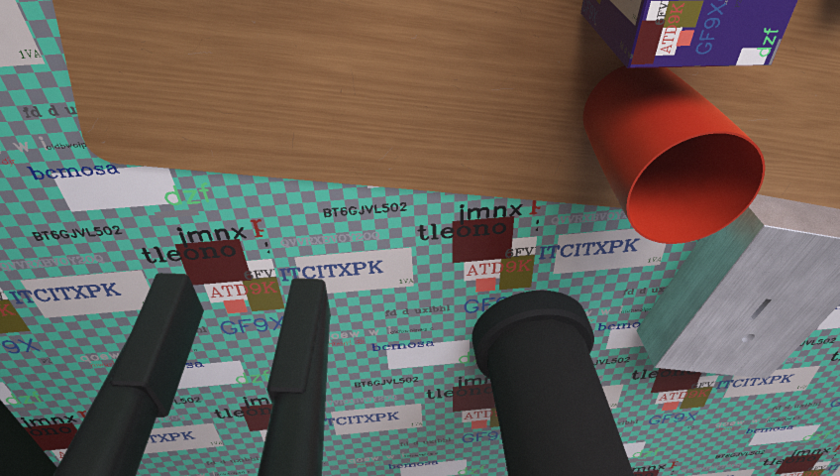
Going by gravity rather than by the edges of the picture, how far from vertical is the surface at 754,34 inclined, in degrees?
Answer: 90°
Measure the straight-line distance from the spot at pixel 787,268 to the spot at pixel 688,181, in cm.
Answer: 12.1 centimetres
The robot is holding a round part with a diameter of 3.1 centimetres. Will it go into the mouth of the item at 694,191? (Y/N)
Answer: Y
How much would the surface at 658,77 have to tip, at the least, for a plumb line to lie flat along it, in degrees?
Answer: 4°
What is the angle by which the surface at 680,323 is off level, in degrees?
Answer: 89°
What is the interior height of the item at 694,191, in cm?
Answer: 7.8 centimetres
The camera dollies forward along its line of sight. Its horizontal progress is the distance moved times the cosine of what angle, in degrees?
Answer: 50°
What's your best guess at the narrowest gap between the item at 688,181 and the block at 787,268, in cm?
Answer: 7.3 centimetres
